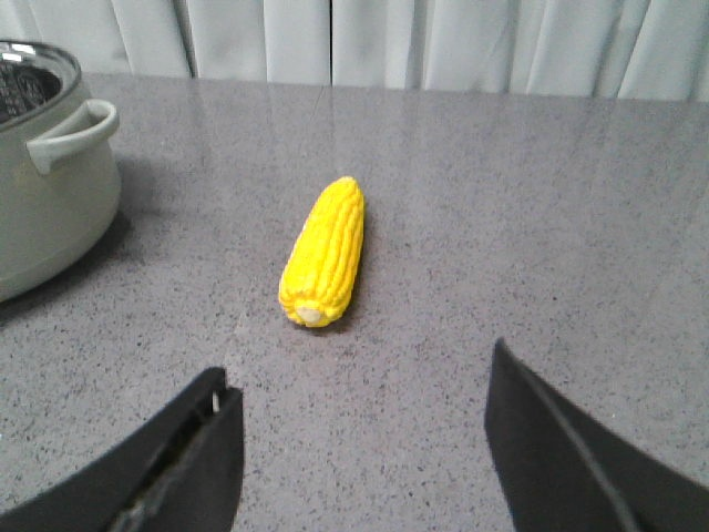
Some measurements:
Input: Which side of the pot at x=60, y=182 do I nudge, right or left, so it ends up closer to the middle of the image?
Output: left
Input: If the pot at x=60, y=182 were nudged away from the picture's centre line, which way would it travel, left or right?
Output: left
